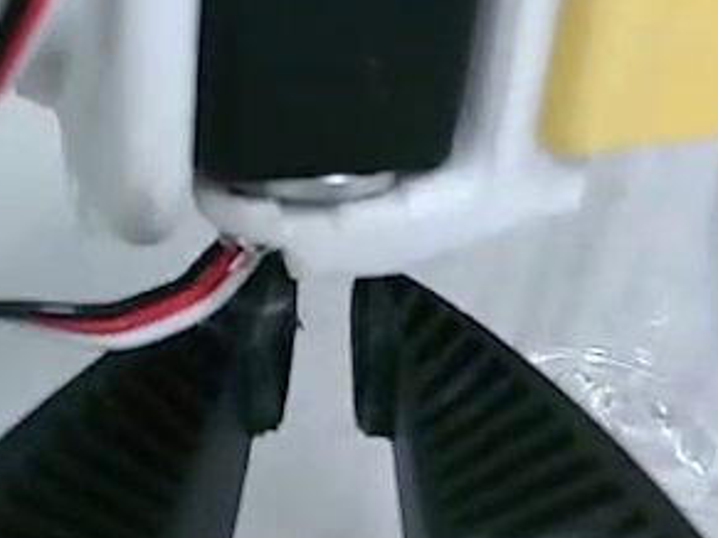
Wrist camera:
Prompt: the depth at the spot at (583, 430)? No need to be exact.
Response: 4 in

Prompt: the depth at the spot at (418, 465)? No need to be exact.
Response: 4 in

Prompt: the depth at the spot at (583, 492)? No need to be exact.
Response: 4 in

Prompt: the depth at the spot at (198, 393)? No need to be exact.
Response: 5 in

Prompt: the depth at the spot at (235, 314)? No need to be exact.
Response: 5 in

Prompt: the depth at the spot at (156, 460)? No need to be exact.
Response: 4 in

